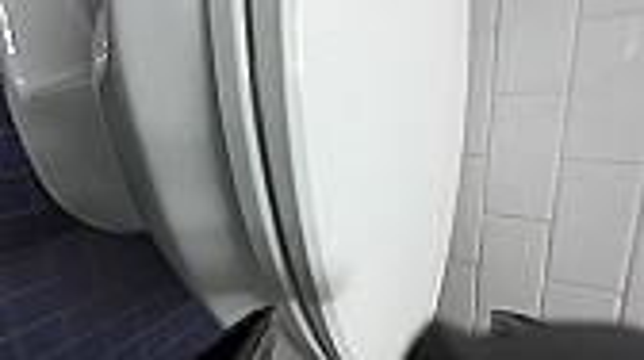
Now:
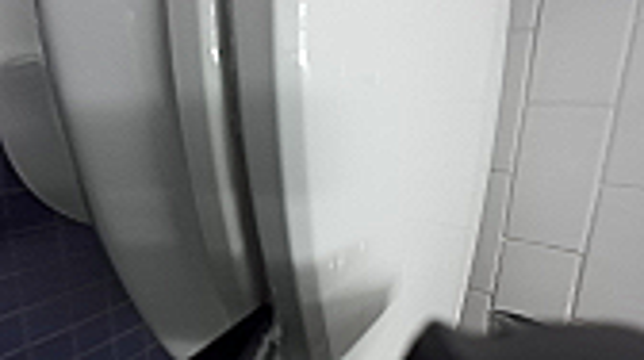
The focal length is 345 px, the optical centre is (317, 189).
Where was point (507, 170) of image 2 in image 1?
[481, 154]
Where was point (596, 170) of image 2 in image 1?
[555, 149]
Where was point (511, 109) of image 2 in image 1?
[481, 100]
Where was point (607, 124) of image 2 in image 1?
[562, 109]
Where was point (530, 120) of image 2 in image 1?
[498, 109]
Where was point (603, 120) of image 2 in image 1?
[559, 106]
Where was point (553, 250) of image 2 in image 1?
[526, 222]
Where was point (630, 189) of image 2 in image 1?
[585, 164]
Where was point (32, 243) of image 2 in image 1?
[63, 252]
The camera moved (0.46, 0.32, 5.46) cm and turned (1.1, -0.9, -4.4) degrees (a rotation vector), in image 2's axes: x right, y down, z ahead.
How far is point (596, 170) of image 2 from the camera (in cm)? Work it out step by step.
Same point in image 1: (555, 149)
Lens distortion: small
Corrected for the turn = (555, 149) rotated by (-1.1, 0.9, 4.4) degrees = (565, 174)
Parallax in x = 565 - 596 = -31 px
Pixels from centre = 565 - 317 = 248 px
Depth = (focal length * move right - pixels from centre * move ahead) / parallax = (345 * 0.46 - 248 * 5.46) / (-31) = (158.7 - 1354.08) / (-31) = -1195.38 / (-31) = 38.6 cm
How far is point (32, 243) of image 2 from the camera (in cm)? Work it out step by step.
Same point in image 1: (63, 252)
Lens distortion: small
Corrected for the turn = (63, 252) rotated by (-1.1, 0.9, 4.4) degrees = (66, 239)
Parallax in x = 66 - 32 = 34 px
Pixels from centre = 66 - 317 = -251 px
Depth = (focal length * move right - pixels from centre * move ahead) / parallax = (345 * 0.46 - (-251) * 5.46) / 34 = (158.7 - (-1370.46)) / 34 = 1529.16 / 34 = 45.0 cm
